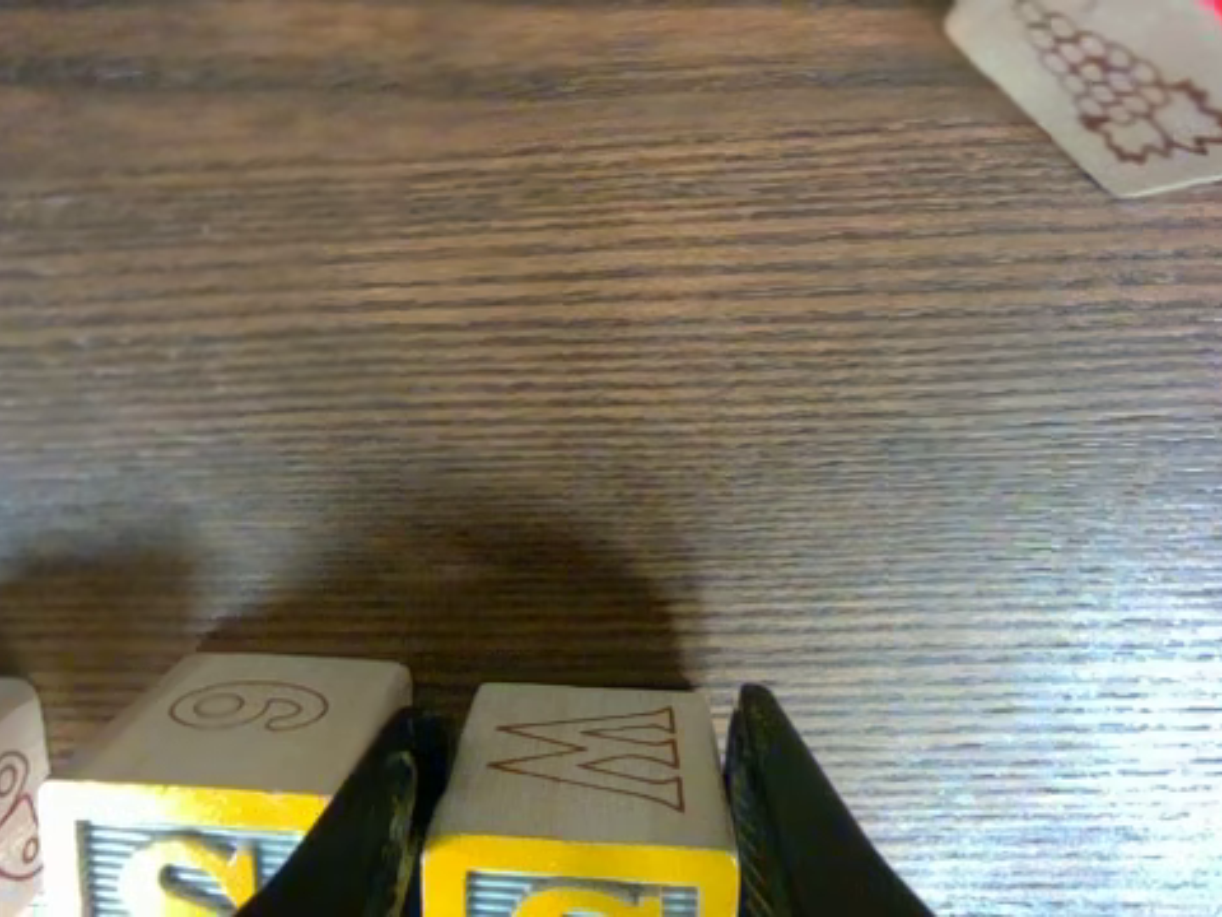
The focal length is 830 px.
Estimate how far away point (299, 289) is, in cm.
10.1
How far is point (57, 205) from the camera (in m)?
0.100
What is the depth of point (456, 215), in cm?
9.9
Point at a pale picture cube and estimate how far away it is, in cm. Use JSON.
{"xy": [581, 824], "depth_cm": 7.8}
